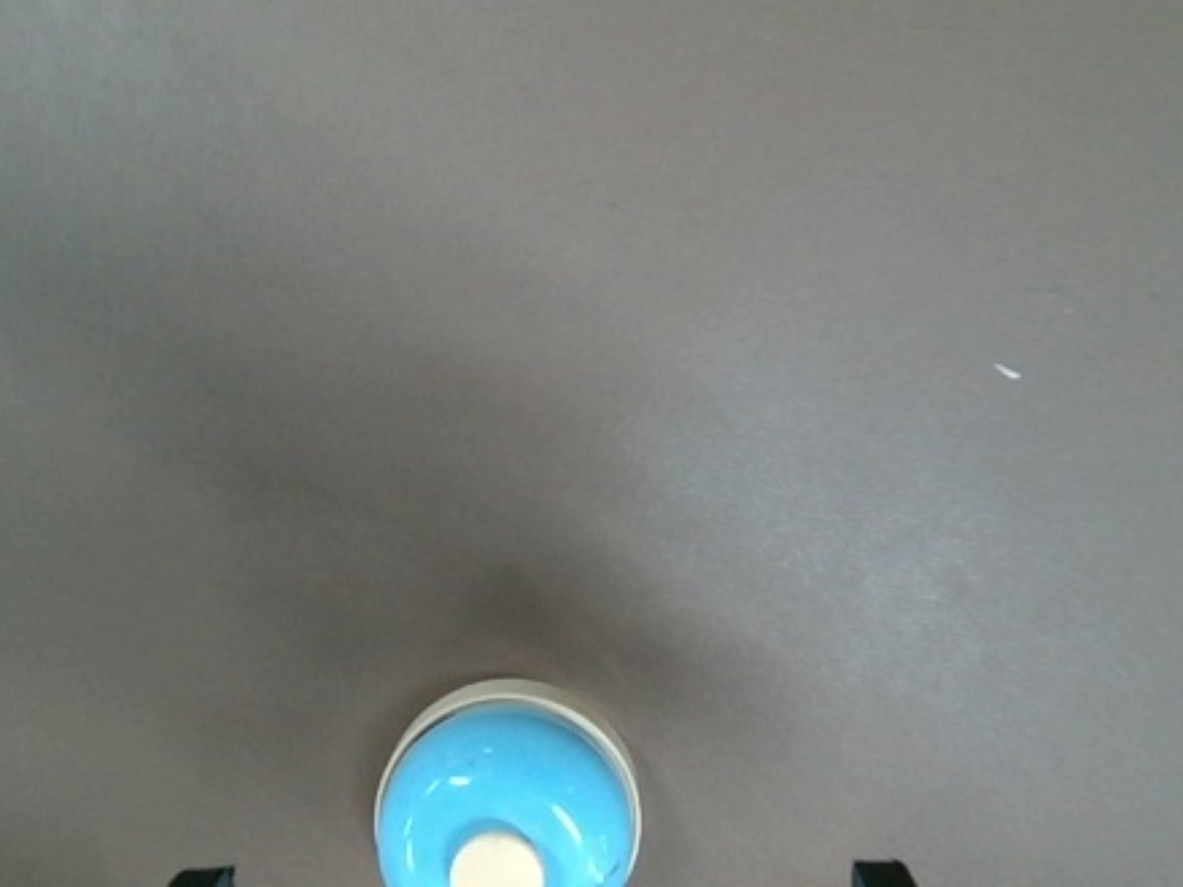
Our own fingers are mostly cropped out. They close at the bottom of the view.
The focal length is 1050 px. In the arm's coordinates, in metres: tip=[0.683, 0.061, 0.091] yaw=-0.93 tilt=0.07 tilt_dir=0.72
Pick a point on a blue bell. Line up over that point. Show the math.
Blue bell: pixel (505, 823)
Going straight down, the gripper lands at: (562, 758)
Offset right in the image ~ -0.012 m
Offset up in the image ~ -0.012 m
Image right, in the arm's axes = (cos(yaw), sin(yaw)) = (cos(-0.93), sin(-0.93)) = (0.598, -0.802)
Image up, in the arm's axes = (-sin(yaw), cos(yaw)) = (0.802, 0.598)
Move = offset right * image right + offset up * image up = -0.012 * (0.598, -0.802) + (-0.012) * (0.802, 0.598) = (-0.017, 0.002) m
Target = tip + move = (0.683, 0.061) + (-0.017, 0.002) = (0.666, 0.063) m
Length of the move = sqrt((-0.017)**2 + 0.002**2) = 0.017 m
Lined up to begin with (within 0.02 m)? 0.017 < 0.02, so yes
